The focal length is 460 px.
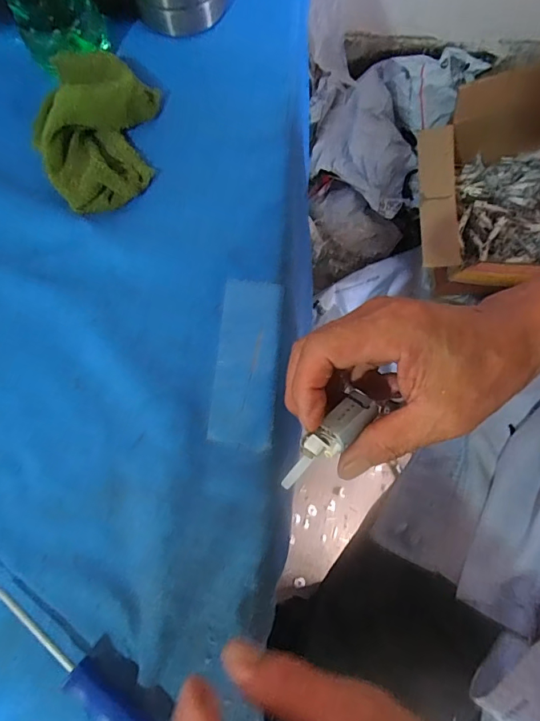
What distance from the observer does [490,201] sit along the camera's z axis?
91.2 cm

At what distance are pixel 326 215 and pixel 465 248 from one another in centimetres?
29.0

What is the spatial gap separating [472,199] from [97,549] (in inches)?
36.76

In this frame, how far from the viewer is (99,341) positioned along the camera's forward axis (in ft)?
1.01

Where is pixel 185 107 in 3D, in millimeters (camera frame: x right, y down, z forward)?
(-67, -201, 362)

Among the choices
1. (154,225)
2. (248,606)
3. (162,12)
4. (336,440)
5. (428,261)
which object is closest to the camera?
(336,440)

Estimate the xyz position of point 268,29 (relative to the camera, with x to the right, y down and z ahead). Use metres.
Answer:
(-0.001, -0.302, 0.416)

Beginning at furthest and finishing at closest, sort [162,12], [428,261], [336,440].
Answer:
[428,261] > [162,12] > [336,440]

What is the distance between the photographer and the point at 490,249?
0.89 metres

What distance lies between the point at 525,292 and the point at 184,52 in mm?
327

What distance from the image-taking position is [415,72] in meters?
0.82

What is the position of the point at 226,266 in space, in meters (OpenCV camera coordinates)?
(-0.031, -0.067, 0.324)

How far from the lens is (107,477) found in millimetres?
287

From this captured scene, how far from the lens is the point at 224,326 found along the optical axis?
0.31 m

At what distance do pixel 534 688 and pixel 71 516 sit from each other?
30.1 centimetres

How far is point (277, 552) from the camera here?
0.924ft

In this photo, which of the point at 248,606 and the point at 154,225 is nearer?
the point at 248,606

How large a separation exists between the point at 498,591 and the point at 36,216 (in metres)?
0.41

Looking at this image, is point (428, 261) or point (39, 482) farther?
point (428, 261)

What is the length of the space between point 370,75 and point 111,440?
32.70 inches

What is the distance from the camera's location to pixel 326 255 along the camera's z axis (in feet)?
3.22

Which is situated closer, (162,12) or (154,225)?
(154,225)

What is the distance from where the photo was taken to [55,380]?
0.30m
